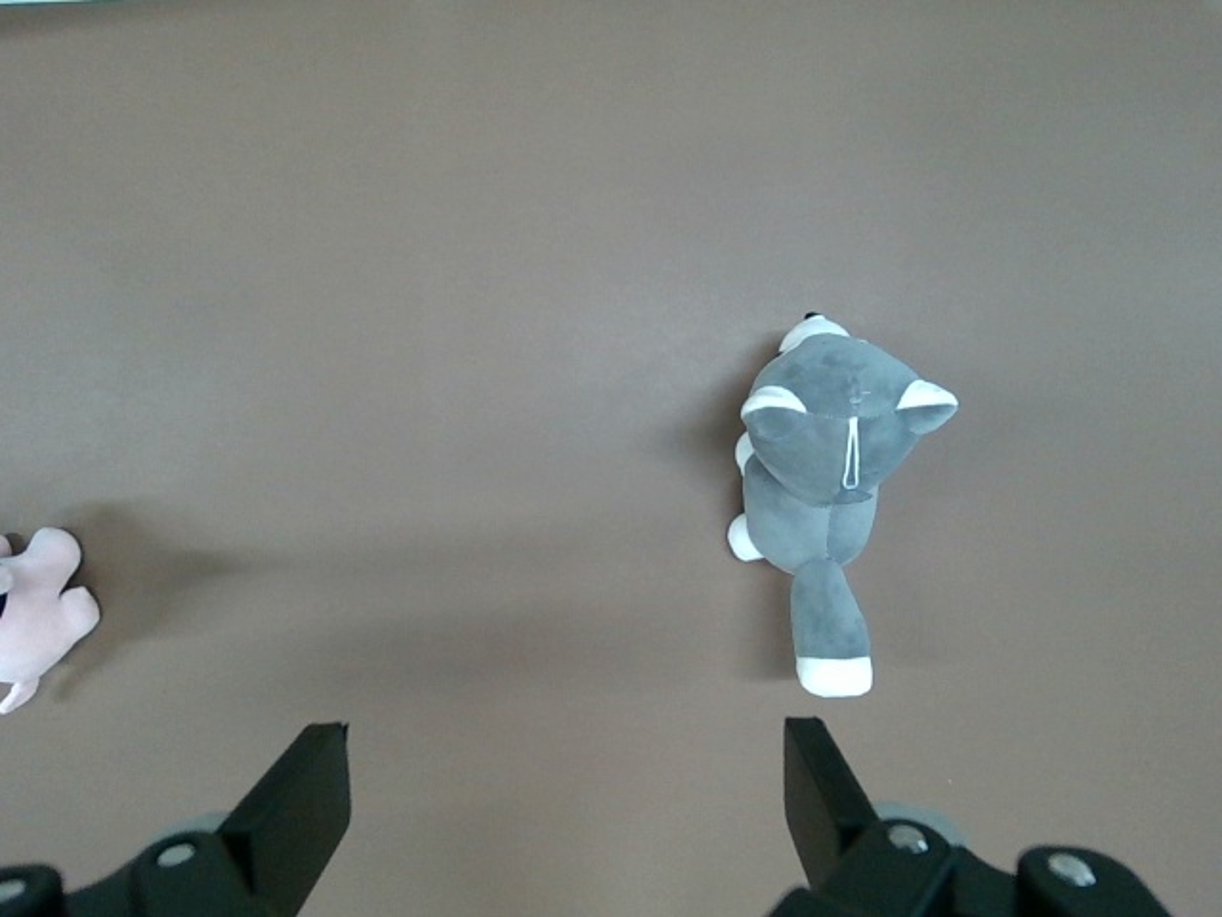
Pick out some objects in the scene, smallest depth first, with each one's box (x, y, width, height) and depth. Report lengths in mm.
gray plush toy: [727, 313, 232, 384]; 469 mm
pink plush toy: [0, 529, 99, 185]; 575 mm

